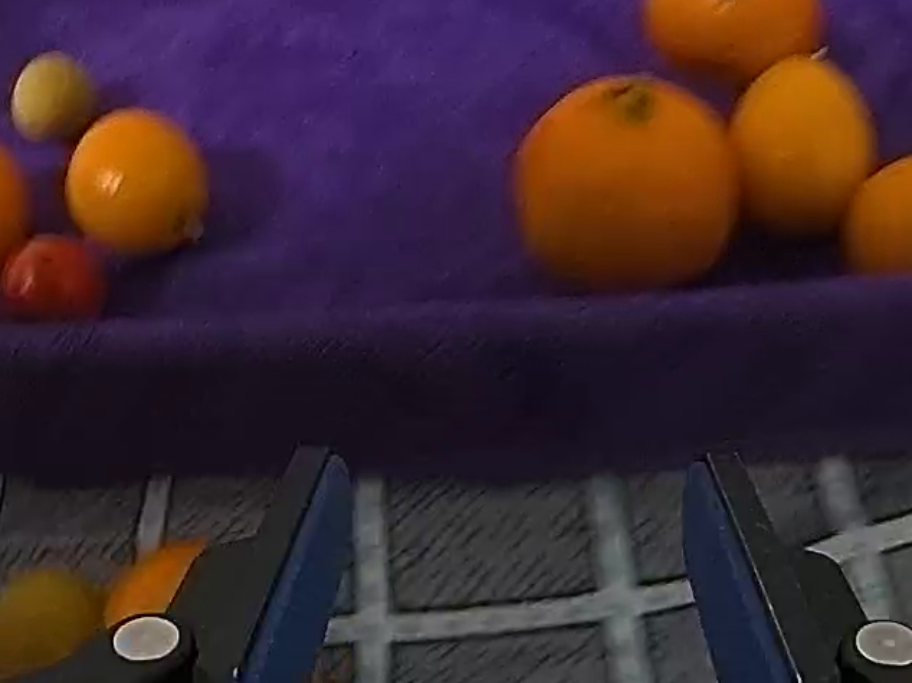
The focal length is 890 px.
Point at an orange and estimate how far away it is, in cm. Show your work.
Pixel: (629, 173)
Endpoints: (514, 183), (737, 183)
Size in pixels = 737 - 514 = 223 px
Physical size ≈ 4.1 cm
Distance = focal length * physical size / size in pixels = 890 * 4.1 / 223 = 16.4 cm
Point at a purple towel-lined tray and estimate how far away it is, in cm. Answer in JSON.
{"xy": [357, 17], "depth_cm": 24.8}
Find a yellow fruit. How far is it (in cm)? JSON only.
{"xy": [38, 621], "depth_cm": 12.1}
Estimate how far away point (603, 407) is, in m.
0.143
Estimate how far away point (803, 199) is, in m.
0.168
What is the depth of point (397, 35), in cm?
24.1
